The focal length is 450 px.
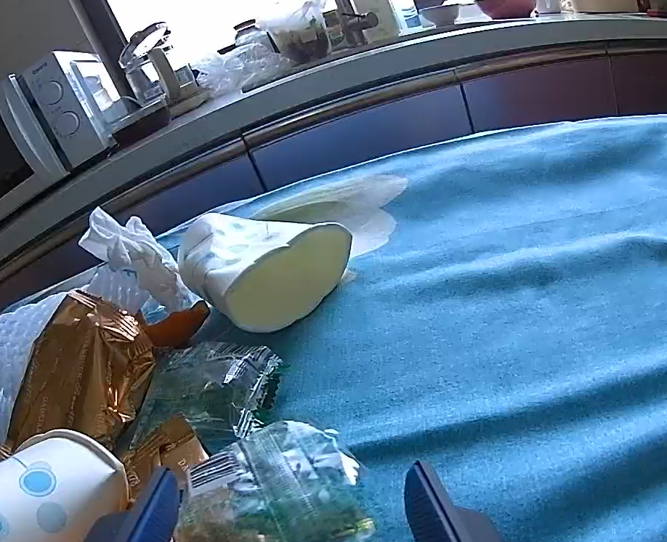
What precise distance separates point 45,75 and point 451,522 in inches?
36.28

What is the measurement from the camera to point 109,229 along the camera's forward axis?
0.23m

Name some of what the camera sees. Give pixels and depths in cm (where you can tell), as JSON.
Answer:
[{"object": "clear green snack wrapper", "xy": [279, 514]}, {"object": "paper cup", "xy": [10, 522], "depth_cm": 8.7}]

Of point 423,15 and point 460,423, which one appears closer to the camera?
point 460,423

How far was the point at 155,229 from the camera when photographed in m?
0.64

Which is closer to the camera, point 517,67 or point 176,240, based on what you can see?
point 176,240

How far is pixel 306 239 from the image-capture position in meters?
0.22

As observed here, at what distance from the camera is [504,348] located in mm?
165

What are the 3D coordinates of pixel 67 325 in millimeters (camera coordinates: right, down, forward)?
(-142, 24, 208)

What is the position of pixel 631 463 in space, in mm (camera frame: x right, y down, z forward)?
(93, 52, 104)

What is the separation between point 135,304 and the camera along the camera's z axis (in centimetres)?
24.8

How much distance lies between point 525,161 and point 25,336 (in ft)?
1.12

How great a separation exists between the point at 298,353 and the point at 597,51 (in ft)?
2.63

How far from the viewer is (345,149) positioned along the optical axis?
2.118ft

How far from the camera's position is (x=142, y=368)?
8.11 inches

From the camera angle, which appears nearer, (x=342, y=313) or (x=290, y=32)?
(x=342, y=313)

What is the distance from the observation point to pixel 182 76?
0.96 m

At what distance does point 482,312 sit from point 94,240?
20.8 centimetres
